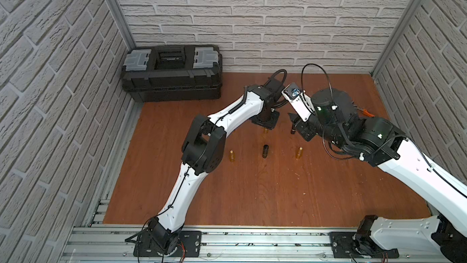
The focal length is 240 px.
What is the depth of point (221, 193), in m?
0.864
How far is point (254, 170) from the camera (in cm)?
91.2
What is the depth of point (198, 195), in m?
0.851
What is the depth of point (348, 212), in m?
0.825
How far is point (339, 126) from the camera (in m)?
0.482
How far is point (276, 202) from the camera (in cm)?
84.1
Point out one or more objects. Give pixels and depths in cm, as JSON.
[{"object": "black plastic toolbox", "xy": [175, 72], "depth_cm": 98.2}]
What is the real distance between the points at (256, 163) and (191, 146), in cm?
39.1
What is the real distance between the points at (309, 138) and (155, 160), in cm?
62.3
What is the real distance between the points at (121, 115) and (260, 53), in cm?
69.4
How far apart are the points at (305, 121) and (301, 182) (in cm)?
40.0
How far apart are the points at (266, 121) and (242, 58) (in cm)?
45.5
